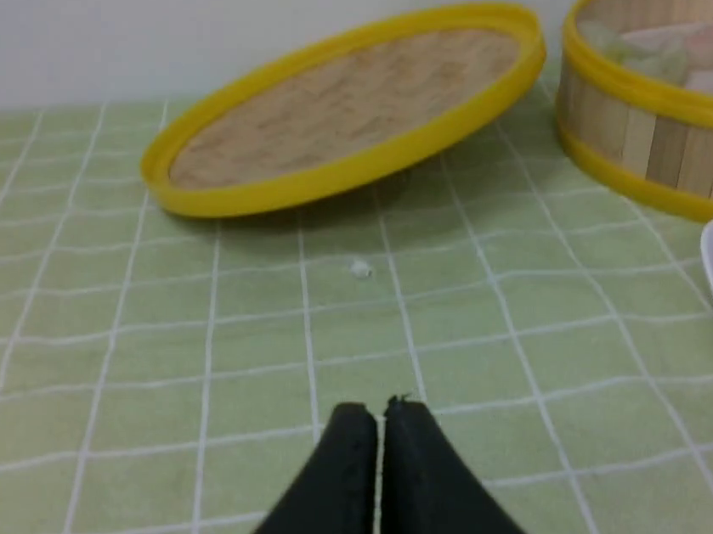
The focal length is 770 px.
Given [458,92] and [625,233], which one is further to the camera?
[458,92]

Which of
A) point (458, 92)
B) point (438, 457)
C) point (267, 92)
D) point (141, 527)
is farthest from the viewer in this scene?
point (267, 92)

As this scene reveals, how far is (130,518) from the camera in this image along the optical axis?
293 mm

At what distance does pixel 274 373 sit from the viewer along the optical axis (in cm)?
35.0

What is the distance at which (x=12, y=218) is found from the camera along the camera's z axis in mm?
478

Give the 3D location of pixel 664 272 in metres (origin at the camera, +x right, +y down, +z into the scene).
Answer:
(0.155, 0.003, 0.387)

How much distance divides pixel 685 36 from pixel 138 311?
412 millimetres

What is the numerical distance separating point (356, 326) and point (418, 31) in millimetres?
277

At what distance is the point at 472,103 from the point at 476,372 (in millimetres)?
133

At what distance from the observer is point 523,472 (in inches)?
11.65

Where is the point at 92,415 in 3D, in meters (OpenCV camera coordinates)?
(-0.115, 0.065, 0.337)

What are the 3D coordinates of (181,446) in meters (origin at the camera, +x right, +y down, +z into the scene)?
(-0.073, 0.075, 0.319)

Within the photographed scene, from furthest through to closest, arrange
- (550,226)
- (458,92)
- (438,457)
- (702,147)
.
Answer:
(458,92), (550,226), (702,147), (438,457)

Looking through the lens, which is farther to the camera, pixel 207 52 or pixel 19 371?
pixel 207 52

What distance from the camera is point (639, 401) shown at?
12.49 inches

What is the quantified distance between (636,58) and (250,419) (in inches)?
12.86

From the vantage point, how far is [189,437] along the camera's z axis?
323 mm

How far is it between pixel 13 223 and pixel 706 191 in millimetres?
401

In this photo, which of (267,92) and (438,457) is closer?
(438,457)

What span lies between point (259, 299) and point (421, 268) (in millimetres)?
86

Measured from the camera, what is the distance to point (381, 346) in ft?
1.177

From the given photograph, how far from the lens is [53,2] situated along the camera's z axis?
0.563 meters

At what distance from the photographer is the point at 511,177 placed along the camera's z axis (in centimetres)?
47.0
